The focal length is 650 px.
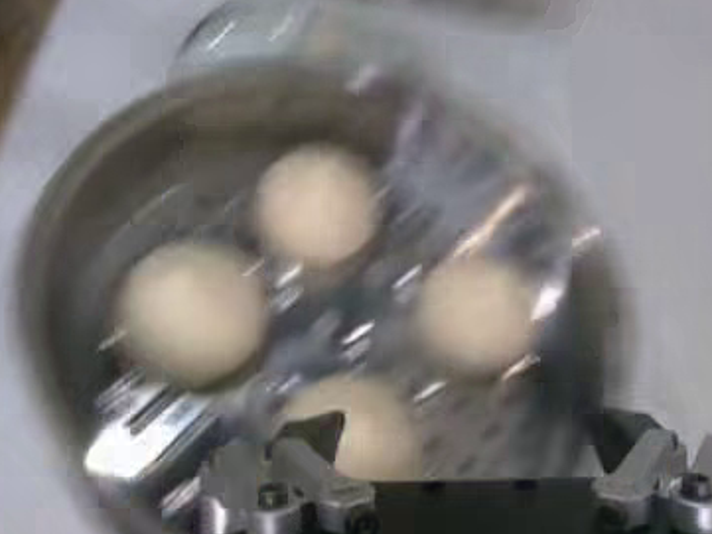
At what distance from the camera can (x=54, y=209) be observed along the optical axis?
12.93 inches

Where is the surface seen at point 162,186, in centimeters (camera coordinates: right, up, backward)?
(-10.3, 4.4, -37.5)

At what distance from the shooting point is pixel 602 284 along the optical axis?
33.3cm

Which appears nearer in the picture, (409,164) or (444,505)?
(444,505)

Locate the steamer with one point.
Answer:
(62, 245)

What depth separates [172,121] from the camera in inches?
14.02

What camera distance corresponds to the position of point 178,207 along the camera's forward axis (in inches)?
14.84

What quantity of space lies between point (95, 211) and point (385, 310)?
156mm

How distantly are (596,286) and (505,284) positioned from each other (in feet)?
0.162

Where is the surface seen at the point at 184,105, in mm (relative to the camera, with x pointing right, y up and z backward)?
(-87, 84, -357)

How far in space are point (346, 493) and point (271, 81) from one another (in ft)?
0.922

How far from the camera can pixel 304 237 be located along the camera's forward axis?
365 mm

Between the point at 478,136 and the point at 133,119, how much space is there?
0.191 metres

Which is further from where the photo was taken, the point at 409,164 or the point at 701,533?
the point at 409,164

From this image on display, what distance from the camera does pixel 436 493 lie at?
162 mm

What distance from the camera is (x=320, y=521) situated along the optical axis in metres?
0.152

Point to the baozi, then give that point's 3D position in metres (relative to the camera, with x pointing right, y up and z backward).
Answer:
[316,201], at (-0.020, 0.035, -0.365)

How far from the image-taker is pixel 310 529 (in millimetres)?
152
